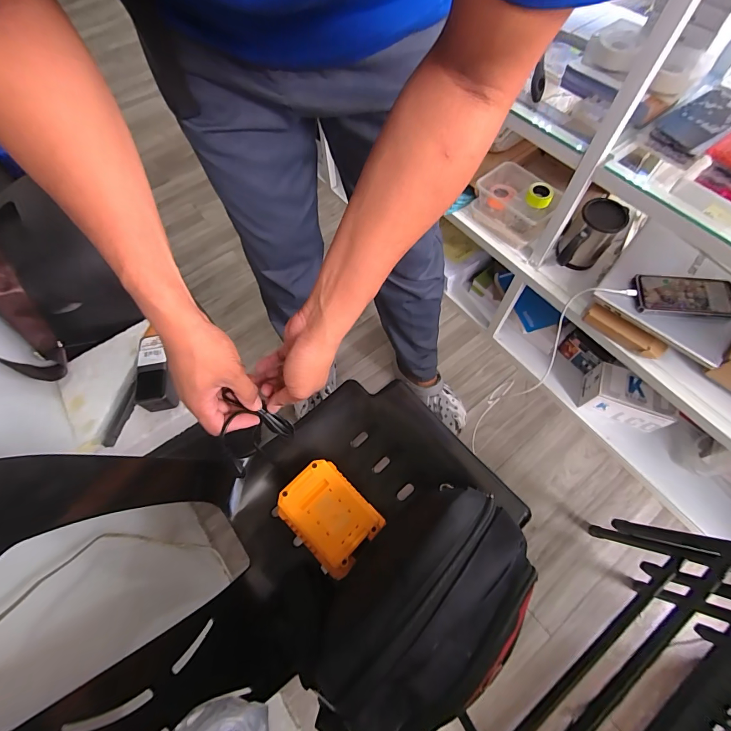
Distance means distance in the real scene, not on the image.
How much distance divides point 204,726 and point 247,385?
26.6 centimetres

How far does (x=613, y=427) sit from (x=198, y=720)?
1032 mm

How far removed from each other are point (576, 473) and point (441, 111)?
903 millimetres

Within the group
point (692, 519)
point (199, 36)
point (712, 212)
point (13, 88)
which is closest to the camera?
point (13, 88)

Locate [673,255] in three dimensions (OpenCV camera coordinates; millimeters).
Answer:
(592, -211, 702)

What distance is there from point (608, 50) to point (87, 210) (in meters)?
0.816

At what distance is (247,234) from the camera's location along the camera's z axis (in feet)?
1.959

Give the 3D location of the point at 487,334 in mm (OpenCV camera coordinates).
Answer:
(350, -88, 1047)

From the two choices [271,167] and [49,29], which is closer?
[49,29]

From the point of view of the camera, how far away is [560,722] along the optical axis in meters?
0.703

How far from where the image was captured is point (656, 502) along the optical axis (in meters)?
0.864

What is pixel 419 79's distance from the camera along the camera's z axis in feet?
0.946

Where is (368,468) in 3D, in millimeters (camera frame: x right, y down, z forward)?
(4, 156, 550)

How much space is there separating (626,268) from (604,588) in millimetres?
684

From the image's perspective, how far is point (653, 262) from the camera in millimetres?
692

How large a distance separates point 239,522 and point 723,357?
0.810 meters

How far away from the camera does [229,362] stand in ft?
1.228

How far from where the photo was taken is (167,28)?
34.5 centimetres

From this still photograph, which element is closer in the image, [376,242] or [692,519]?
[376,242]

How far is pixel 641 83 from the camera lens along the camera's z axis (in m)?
0.483

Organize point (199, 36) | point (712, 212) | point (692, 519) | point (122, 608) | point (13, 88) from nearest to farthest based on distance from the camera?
1. point (13, 88)
2. point (199, 36)
3. point (122, 608)
4. point (712, 212)
5. point (692, 519)

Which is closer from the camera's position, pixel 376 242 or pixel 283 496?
pixel 376 242

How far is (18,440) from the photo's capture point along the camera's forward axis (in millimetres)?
522
